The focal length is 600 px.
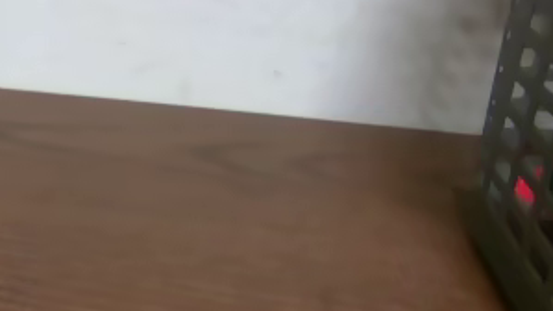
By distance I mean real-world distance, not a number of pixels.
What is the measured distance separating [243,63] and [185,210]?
0.21 meters

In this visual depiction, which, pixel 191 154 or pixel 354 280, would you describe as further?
pixel 191 154

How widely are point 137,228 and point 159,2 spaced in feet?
0.82

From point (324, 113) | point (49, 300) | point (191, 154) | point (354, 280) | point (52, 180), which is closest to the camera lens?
point (49, 300)

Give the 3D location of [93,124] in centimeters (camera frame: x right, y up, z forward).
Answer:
(-17.4, 3.0, 55.4)

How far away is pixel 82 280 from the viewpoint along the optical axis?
0.36 m

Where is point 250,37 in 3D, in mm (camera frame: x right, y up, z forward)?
(-27, 112, 591)

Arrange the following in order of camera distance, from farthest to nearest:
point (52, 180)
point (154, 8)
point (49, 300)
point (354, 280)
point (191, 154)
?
1. point (154, 8)
2. point (191, 154)
3. point (52, 180)
4. point (354, 280)
5. point (49, 300)

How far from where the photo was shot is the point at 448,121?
63.7 centimetres

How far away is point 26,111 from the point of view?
560 millimetres

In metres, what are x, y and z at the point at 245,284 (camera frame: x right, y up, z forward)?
(-0.021, -0.082, 0.381)

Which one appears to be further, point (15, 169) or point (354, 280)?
point (15, 169)

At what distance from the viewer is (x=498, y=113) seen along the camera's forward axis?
1.423 feet

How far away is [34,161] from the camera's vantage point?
0.48 m

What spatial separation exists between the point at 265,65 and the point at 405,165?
16.3 centimetres

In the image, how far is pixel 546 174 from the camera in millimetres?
355

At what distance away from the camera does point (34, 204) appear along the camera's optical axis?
422mm

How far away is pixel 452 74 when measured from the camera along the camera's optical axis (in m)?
0.62

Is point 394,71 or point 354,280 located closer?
point 354,280

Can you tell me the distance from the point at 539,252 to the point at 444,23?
11.36 inches

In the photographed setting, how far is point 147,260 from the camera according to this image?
38.6 centimetres

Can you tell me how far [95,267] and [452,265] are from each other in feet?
0.79

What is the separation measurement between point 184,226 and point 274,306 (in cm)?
9.7
